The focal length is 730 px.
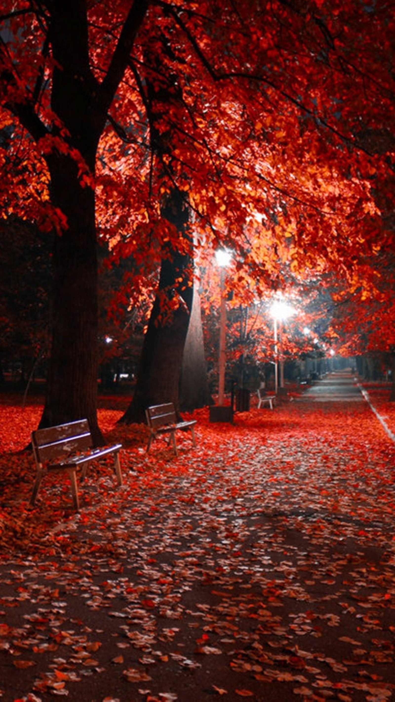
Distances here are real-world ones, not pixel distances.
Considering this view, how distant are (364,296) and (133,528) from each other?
8.46 meters

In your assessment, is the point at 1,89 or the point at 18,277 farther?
the point at 18,277

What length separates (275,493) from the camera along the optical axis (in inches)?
409

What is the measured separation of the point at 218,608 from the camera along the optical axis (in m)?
5.50

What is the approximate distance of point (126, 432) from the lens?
1639cm

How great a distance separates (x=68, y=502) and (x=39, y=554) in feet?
8.03

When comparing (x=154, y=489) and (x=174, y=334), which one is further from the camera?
(x=174, y=334)

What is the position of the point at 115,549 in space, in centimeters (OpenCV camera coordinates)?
(-80, 195, 718)

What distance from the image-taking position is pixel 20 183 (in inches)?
705

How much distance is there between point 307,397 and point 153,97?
2776cm

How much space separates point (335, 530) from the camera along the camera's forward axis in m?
8.16

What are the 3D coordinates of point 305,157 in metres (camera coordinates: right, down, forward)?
(2.20, -3.95, 14.93)

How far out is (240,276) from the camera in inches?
536

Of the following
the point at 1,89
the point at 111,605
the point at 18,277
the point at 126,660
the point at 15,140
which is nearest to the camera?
the point at 126,660

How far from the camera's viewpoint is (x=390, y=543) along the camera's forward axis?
7562 mm

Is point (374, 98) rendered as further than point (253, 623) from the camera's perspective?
Yes

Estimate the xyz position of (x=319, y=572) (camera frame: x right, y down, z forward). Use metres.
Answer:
(1.08, 1.97, 6.51)

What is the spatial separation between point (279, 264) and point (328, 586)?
2410cm

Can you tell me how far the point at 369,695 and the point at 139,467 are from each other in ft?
28.3

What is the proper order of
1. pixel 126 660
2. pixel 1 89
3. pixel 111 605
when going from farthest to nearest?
pixel 1 89
pixel 111 605
pixel 126 660

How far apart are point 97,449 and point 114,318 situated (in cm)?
254

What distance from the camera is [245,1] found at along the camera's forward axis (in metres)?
12.6

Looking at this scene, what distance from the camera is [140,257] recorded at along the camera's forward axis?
12039mm
